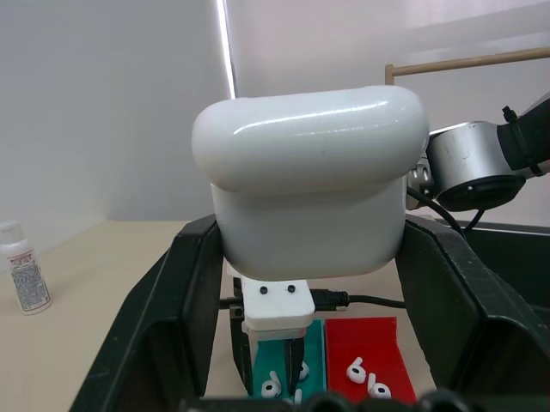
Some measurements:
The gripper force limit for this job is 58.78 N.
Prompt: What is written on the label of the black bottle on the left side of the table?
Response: The bottle is white, not black.

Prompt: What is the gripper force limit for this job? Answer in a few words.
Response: 58.78 N

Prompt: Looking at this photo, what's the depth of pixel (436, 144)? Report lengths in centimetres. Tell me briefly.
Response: Pixel (436, 144) sits about 29.3 cm away.

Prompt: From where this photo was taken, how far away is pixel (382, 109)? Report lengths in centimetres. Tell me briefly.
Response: 7.0 cm.

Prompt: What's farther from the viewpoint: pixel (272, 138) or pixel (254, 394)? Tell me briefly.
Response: Pixel (254, 394) is the more distant one.

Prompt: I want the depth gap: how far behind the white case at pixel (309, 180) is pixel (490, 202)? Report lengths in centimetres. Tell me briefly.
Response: By about 20.9 cm.

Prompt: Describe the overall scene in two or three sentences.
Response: A glossy white case is held up close to the camera between two dark gripper fingers. Below it, another gripper with a white body hangs over a teal tray and a red tray holding white earbuds. A small bottle stands on the pale table to the left, and part of a robot arm is visible on the right in front of a light wall.

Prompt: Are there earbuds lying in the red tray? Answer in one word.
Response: Yes

